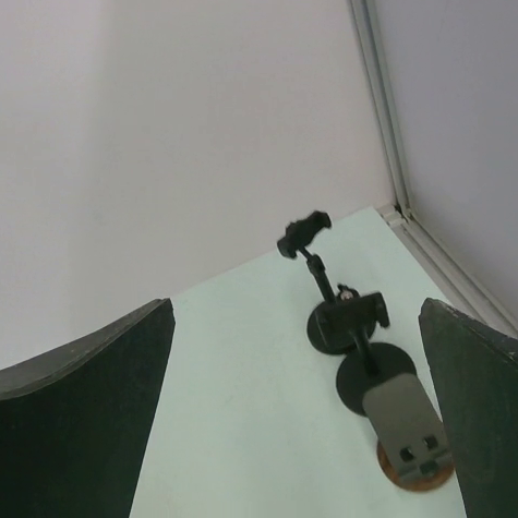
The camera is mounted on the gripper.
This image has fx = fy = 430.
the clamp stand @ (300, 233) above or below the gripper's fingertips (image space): above
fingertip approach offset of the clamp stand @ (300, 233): 29.2 centimetres
